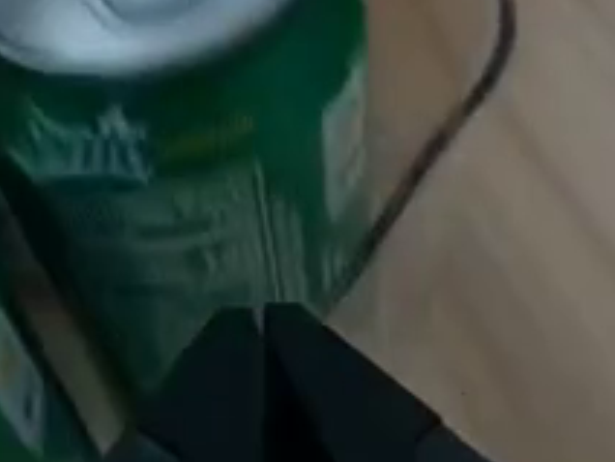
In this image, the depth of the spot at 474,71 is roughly 28 centimetres.
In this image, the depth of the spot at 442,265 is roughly 24 centimetres.
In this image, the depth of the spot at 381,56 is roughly 29 centimetres.
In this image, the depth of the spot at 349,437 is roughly 7 centimetres.
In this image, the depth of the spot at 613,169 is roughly 26 centimetres.
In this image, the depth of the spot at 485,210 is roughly 25 centimetres.
